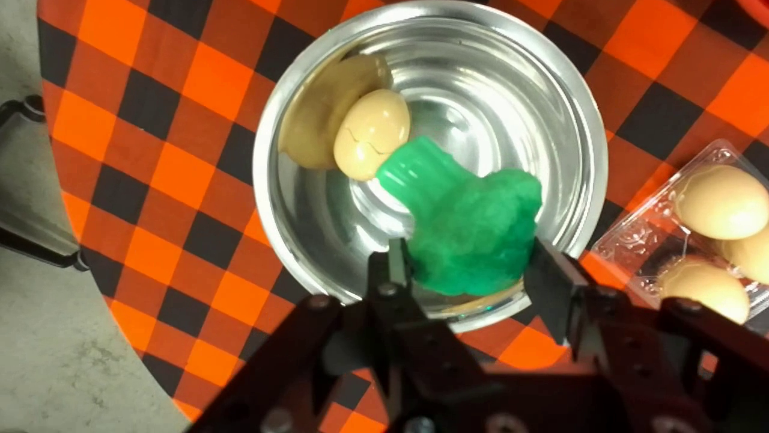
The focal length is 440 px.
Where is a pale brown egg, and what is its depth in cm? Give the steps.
Pixel: (375, 128)
Edges: (339, 168), (402, 97)
Apparent span = √((402 − 339)² + (168 − 97)²) = 95 px
Actual span ≈ 6.1 cm
Distance = focal length × actual span ÷ apparent span = 440 × 6.1 ÷ 95 = 28.3 cm
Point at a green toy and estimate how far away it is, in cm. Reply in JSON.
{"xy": [473, 212], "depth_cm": 14.5}
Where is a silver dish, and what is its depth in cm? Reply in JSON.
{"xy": [492, 86], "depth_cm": 27.0}
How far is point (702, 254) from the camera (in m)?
0.298
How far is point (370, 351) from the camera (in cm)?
11.9
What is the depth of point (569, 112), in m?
0.234
